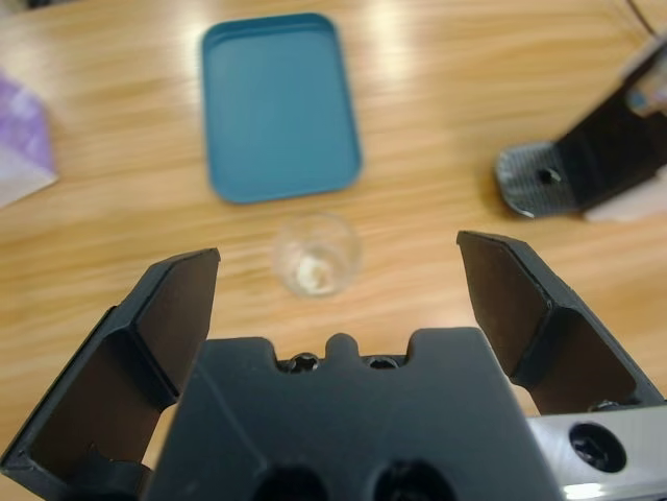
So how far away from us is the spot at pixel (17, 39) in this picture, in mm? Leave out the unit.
375
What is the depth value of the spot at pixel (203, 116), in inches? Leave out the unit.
13.9
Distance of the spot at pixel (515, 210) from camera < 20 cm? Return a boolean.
false
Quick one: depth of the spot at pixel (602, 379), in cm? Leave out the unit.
6.6
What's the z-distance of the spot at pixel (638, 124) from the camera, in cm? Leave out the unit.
24.7
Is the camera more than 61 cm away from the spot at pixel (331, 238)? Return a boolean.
false
